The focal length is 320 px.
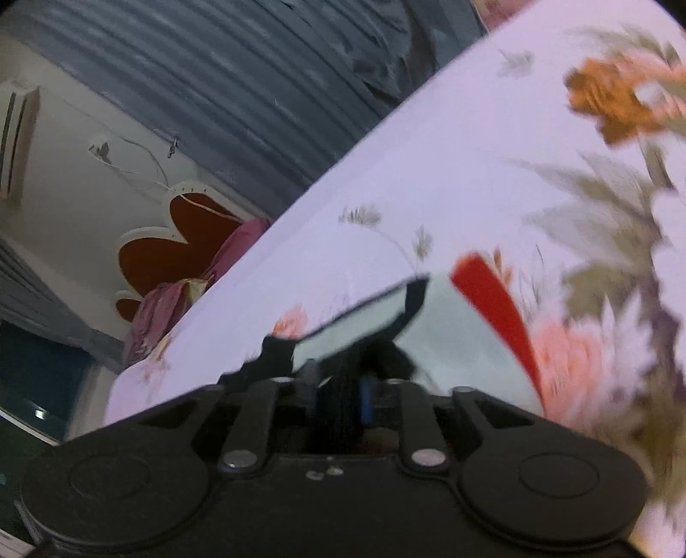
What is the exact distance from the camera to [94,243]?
1628 mm

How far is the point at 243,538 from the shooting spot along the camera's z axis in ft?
0.119

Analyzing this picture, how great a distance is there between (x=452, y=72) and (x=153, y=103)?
1367mm

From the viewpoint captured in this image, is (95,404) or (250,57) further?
(95,404)

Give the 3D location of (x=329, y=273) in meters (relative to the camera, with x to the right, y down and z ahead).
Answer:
(-0.005, -0.017, 0.308)

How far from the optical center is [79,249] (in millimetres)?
1648

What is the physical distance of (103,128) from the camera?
116.1 cm

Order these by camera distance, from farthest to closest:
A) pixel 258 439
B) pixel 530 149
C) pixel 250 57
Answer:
pixel 250 57 > pixel 530 149 > pixel 258 439

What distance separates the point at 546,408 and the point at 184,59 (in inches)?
59.98

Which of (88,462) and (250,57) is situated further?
(250,57)

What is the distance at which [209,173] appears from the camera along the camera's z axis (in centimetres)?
141.9

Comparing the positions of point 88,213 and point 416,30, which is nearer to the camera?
point 416,30

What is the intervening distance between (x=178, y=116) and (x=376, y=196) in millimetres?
1321

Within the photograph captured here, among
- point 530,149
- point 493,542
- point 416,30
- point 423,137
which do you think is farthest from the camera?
point 416,30

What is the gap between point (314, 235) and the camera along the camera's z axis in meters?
0.366

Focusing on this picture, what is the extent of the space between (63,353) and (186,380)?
2022 mm

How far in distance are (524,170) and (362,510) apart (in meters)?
0.229

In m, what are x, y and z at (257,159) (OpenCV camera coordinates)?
(-0.352, -0.604, 1.342)

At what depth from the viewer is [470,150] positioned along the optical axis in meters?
0.236

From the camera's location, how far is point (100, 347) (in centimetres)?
177.4

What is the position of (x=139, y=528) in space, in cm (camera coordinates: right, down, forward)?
(-3.1, 3.8, 3.3)

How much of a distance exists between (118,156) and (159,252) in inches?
24.76

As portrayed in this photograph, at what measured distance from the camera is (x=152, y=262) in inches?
67.67
